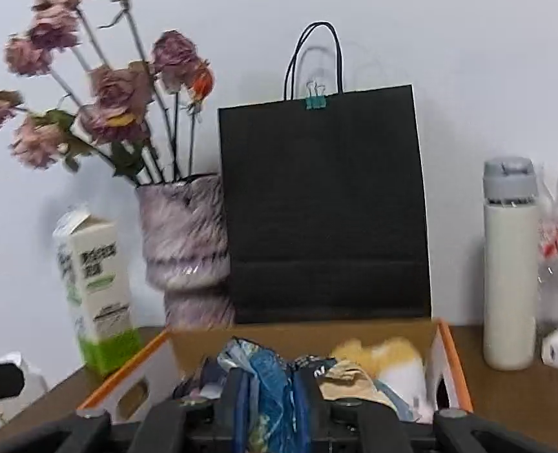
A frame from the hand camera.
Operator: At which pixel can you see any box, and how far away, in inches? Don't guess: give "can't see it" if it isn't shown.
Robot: [449, 355], 16.5 inches
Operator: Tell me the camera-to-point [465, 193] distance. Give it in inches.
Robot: 24.6 inches
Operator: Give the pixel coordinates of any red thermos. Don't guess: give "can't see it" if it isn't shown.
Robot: can't see it
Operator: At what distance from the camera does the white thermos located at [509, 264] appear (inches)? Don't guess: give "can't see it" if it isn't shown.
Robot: 18.9 inches
